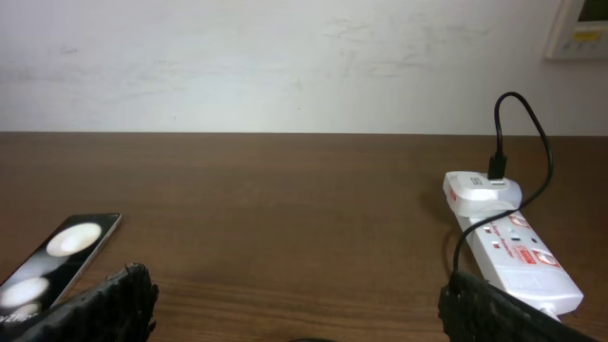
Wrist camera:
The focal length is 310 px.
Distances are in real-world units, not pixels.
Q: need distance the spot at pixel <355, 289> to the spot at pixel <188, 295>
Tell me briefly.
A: My estimate is 16.1cm.
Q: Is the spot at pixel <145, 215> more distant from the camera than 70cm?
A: No
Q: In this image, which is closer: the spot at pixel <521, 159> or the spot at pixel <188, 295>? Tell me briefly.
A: the spot at pixel <188, 295>
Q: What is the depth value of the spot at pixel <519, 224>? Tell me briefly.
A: That's 32.5cm.
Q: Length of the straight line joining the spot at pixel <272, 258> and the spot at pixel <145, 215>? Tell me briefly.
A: About 19.6cm apart.
